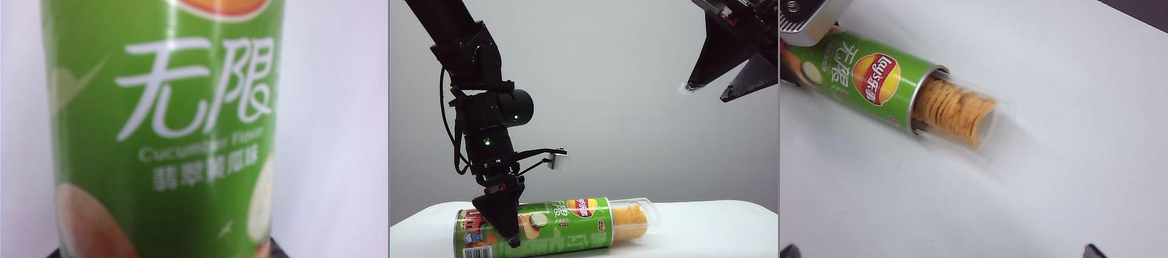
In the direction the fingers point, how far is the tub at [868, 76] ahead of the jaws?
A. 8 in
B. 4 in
A
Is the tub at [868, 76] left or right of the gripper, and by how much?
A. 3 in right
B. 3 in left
B
